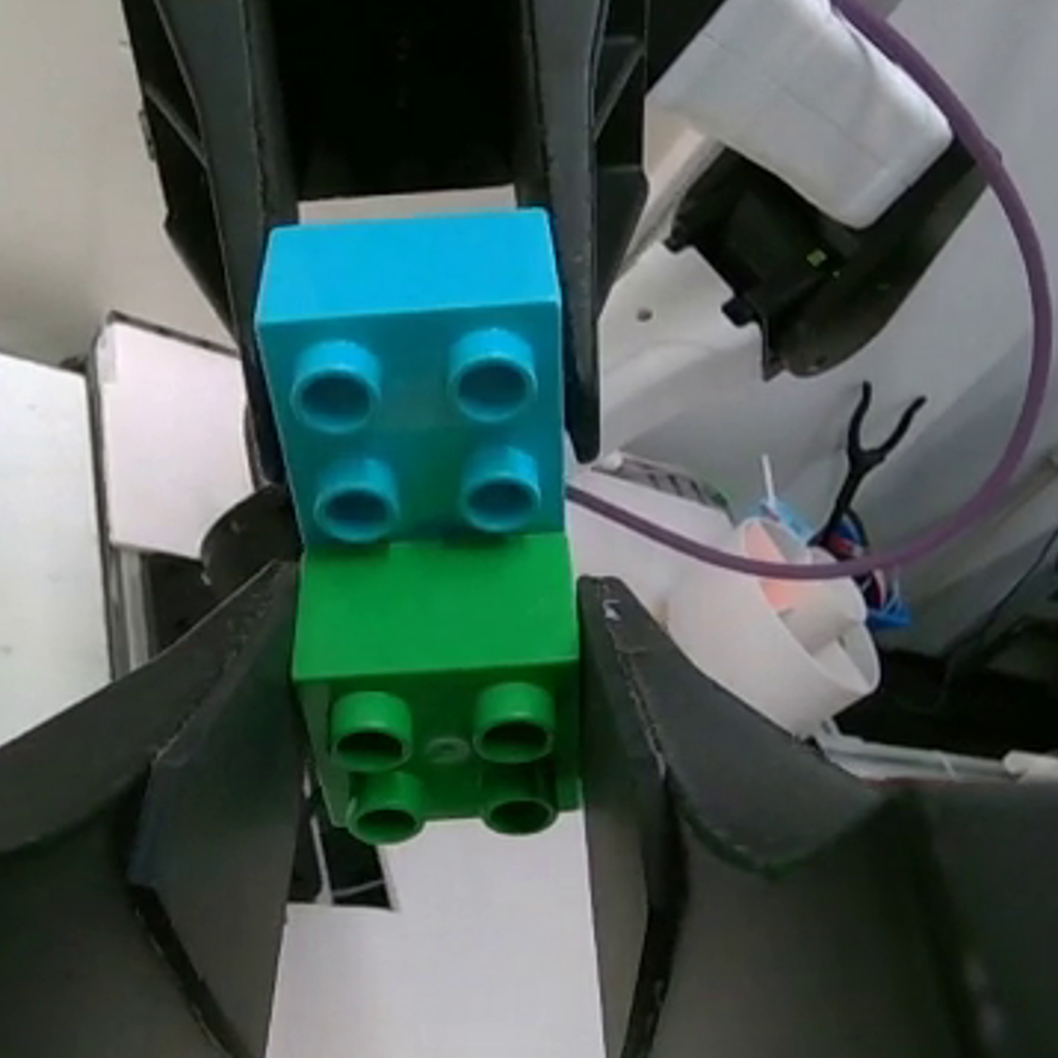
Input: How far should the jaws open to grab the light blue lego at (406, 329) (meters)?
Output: ~0.030 meters.
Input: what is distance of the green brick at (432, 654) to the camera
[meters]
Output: ~0.126 meters.
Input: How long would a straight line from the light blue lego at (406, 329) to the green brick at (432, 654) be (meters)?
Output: ~0.035 meters.
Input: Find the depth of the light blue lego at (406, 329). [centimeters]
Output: ~11.9 centimeters.
